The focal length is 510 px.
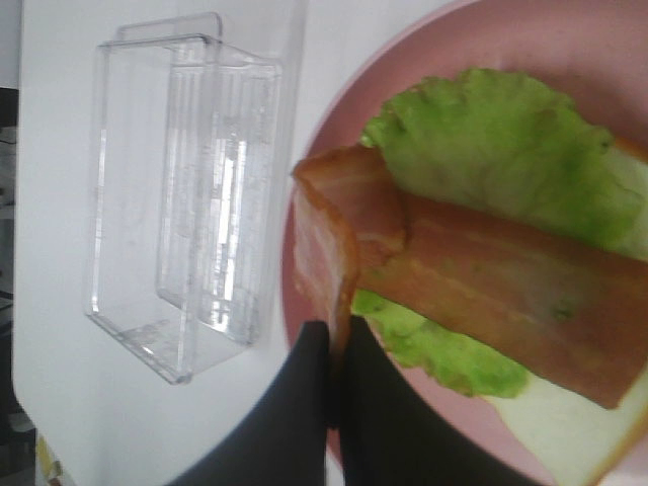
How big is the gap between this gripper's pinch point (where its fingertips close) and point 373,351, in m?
0.024

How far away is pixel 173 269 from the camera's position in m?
0.364

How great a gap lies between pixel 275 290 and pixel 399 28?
0.499ft

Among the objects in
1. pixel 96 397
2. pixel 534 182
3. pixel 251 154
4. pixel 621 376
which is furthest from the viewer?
pixel 96 397

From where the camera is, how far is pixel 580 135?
147mm

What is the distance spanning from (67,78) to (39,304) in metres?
0.253

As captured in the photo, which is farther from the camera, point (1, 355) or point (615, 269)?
point (1, 355)

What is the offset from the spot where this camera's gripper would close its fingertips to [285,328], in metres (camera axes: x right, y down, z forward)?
(-0.019, 0.017, 0.115)

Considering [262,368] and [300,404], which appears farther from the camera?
[262,368]

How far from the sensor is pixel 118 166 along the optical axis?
37.7 centimetres

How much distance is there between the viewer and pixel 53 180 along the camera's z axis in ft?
1.730

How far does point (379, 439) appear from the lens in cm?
7.1

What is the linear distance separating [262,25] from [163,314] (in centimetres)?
21.7

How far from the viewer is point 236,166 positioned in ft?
1.008

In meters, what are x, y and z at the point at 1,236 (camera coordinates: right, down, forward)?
(-1.721, 0.063, 2.725)

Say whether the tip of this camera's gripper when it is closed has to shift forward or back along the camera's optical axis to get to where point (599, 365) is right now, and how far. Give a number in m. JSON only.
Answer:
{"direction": "forward", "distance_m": 0.020}

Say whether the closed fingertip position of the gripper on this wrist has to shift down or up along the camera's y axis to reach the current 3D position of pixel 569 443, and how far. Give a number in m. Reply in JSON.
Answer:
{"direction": "down", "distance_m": 0.037}

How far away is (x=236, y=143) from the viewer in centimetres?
30.6

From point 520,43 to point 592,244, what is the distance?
0.075m

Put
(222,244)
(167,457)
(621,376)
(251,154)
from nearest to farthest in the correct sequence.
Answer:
1. (621,376)
2. (251,154)
3. (222,244)
4. (167,457)

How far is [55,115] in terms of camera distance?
20.31 inches

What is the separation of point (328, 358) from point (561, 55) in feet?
0.430

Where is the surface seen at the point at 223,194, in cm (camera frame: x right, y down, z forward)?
(-6.4, -1.9, 31.8)

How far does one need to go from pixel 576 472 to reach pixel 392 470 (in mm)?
127

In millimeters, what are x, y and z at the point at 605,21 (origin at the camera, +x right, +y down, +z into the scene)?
(84, -61, 153)

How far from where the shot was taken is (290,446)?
0.229ft

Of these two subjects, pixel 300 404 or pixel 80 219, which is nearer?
pixel 300 404
